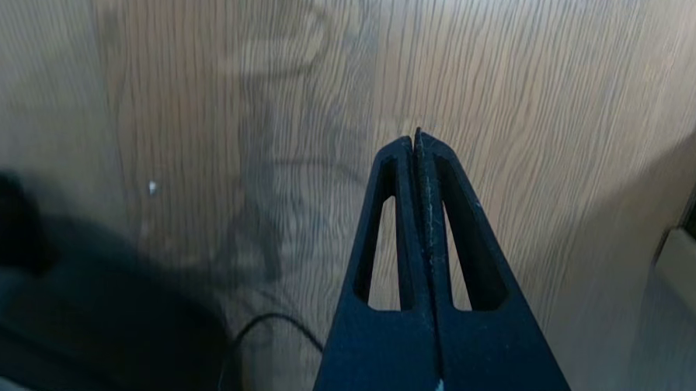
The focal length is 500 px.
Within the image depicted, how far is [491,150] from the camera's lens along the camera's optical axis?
51.6cm

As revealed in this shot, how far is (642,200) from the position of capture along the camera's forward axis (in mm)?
556

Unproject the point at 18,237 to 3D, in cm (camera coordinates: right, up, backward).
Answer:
(-31.7, -4.0, -49.2)

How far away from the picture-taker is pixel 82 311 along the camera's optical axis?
0.374 metres

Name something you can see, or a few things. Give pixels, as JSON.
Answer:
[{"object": "thin cable", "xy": [267, 316]}]

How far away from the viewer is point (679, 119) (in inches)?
20.02

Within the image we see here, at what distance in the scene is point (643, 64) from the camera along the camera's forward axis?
478mm

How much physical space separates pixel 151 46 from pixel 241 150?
0.414ft

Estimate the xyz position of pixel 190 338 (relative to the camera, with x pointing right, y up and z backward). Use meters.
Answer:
(-0.148, -0.133, -0.480)

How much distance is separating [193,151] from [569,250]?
44.2cm

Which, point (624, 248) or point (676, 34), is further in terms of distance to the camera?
point (624, 248)

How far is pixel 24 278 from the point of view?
356mm

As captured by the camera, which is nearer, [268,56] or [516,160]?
[268,56]

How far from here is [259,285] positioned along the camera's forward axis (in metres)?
0.590

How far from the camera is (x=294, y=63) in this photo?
1.517ft

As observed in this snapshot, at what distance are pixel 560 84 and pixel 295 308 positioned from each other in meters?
0.391

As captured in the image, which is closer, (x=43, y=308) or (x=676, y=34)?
(x=43, y=308)

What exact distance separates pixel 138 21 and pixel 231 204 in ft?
0.652
